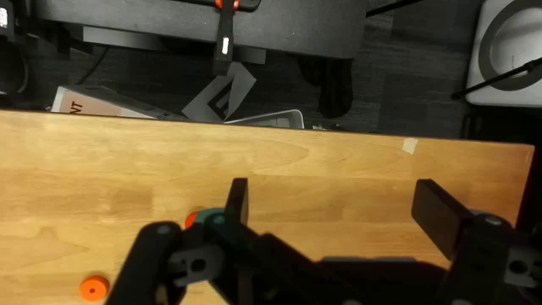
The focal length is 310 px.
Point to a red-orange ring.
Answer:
[190, 220]

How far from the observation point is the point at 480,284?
0.08 m

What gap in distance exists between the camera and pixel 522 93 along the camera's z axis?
119.7 centimetres

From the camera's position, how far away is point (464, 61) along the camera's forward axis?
143.7 centimetres

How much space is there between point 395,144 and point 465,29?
126.2cm

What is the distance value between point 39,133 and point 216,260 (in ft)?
1.32

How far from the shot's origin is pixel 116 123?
0.41m

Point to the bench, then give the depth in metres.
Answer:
[296, 157], 0.474 metres

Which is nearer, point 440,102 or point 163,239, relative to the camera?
point 163,239

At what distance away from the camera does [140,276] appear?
86mm

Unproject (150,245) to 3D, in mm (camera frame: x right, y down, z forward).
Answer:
(-39, 29, 99)

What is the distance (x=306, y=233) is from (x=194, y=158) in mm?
215

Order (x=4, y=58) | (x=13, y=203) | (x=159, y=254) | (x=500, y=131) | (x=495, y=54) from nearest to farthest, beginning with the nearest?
(x=159, y=254) < (x=13, y=203) < (x=4, y=58) < (x=495, y=54) < (x=500, y=131)

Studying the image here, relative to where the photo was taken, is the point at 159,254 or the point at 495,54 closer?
the point at 159,254

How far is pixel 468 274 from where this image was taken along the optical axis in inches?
3.17

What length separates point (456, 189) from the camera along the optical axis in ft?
1.78

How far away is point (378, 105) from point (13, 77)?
1.41 m

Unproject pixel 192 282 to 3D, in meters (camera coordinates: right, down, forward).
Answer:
(-0.030, 0.048, 0.116)

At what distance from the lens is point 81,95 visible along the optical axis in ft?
2.78
